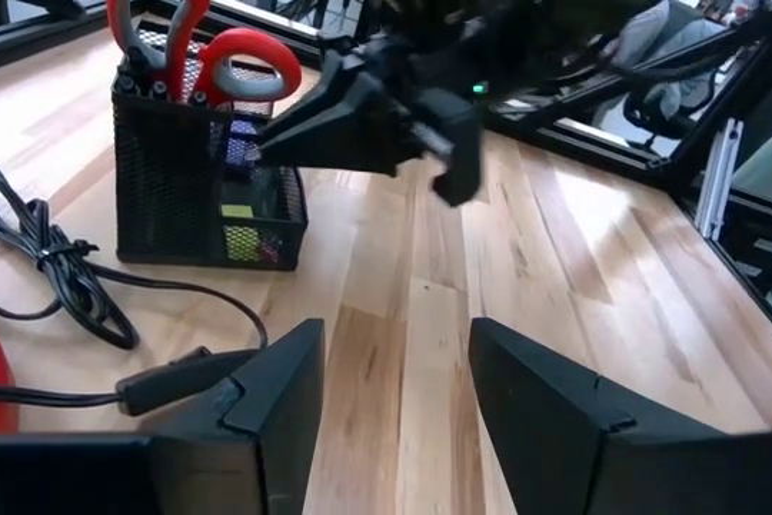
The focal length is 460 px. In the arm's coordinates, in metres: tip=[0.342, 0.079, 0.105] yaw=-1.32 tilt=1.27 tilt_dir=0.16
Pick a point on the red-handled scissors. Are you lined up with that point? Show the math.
Red-handled scissors: pixel (239, 42)
Going straight down, the gripper lands: below the image
Error right in the image: about -0.066 m
Error up in the image: about 0.117 m
Image right, in the arm's axes = (cos(yaw), sin(yaw)) = (cos(-1.32), sin(-1.32)) = (0.248, -0.969)
Image up, in the arm's axes = (-sin(yaw), cos(yaw)) = (0.969, 0.248)
Move = error right * image right + error up * image up = -0.066 * (0.248, -0.969) + 0.117 * (0.969, 0.248) = (0.097, 0.093) m
Goal = tip + move = (0.342, 0.079) + (0.097, 0.093) = (0.439, 0.172) m
Length of the move = sqrt(0.097^2 + 0.093^2) = 0.134 m
Lined up (within 0.02 m)? 0.134 >= 0.02, so no
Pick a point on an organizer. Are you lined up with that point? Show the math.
Organizer: pixel (210, 208)
Going straight down, the gripper lands: below the image
Error right in the image: about -0.075 m
Error up in the image: about 0.141 m
Image right, in the arm's axes = (cos(yaw), sin(yaw)) = (cos(-1.32), sin(-1.32)) = (0.248, -0.969)
Image up, in the arm's axes = (-sin(yaw), cos(yaw)) = (0.969, 0.248)
Move = error right * image right + error up * image up = -0.075 * (0.248, -0.969) + 0.141 * (0.969, 0.248) = (0.118, 0.108) m
Goal = tip + move = (0.342, 0.079) + (0.118, 0.108) = (0.460, 0.187) m
Length of the move = sqrt(0.118^2 + 0.108^2) = 0.160 m
Lined up (within 0.02 m)? 0.160 >= 0.02, so no
